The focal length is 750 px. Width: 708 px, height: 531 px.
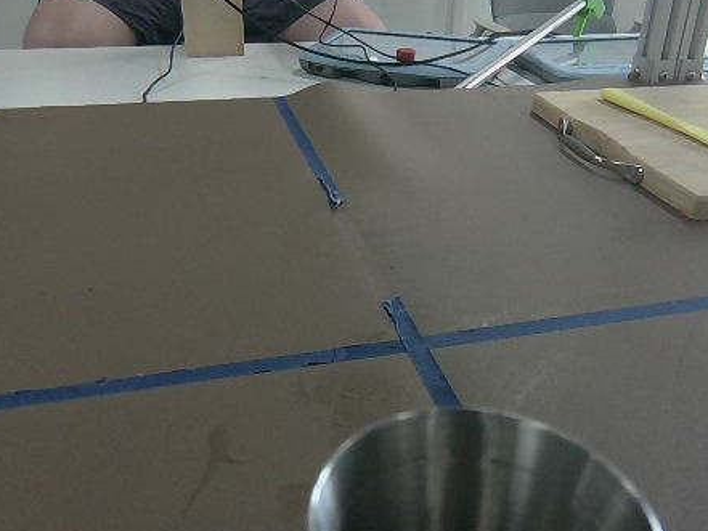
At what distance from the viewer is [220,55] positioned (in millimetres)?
1232

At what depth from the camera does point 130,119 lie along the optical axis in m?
0.613

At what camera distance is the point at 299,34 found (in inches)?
57.43

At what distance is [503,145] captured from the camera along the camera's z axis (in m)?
0.576

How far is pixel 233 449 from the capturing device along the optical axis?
0.278m

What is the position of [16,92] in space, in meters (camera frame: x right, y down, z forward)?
(-0.456, -0.235, 1.034)

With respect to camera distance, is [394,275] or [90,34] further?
[90,34]

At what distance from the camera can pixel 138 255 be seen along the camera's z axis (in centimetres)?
41.0

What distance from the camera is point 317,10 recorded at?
144.6 cm

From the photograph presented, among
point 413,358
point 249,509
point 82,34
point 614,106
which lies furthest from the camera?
point 82,34

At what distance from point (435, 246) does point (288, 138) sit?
0.673ft

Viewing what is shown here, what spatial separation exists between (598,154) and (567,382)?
292mm

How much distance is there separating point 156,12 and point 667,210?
3.835 ft

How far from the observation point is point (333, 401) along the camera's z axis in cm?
30.3

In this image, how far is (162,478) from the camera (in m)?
0.265

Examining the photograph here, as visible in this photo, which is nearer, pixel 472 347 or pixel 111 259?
pixel 472 347

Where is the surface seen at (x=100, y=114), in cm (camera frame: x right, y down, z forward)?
(-20.8, -12.4, 62.4)

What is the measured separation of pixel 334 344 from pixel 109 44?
116.4cm

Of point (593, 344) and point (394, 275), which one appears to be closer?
point (593, 344)

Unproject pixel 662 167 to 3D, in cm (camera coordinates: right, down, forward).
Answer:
(20.8, -6.6, 49.5)

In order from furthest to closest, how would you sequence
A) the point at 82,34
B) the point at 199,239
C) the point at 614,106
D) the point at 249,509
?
the point at 82,34 → the point at 614,106 → the point at 199,239 → the point at 249,509

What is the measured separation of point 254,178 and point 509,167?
0.182m

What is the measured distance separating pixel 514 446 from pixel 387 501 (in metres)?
0.035
